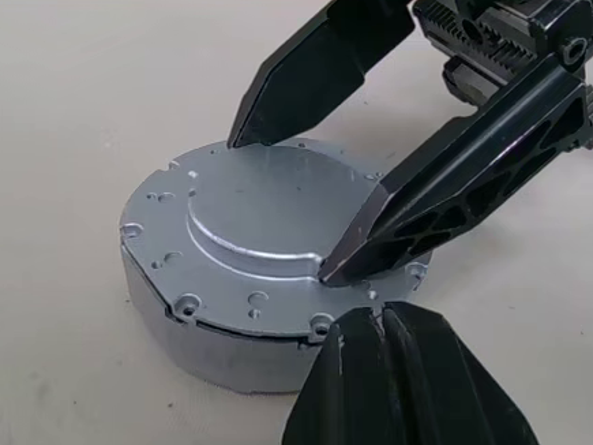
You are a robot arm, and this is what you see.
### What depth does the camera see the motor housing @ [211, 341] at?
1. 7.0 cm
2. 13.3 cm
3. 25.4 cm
2

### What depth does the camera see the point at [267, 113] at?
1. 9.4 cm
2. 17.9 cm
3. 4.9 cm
2

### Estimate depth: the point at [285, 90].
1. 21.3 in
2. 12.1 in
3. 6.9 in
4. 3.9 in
3

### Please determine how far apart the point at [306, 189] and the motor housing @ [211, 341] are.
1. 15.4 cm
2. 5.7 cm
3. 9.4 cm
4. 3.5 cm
2

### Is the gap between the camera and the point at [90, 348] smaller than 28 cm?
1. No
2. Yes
2

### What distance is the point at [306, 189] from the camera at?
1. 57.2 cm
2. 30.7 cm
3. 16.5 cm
3

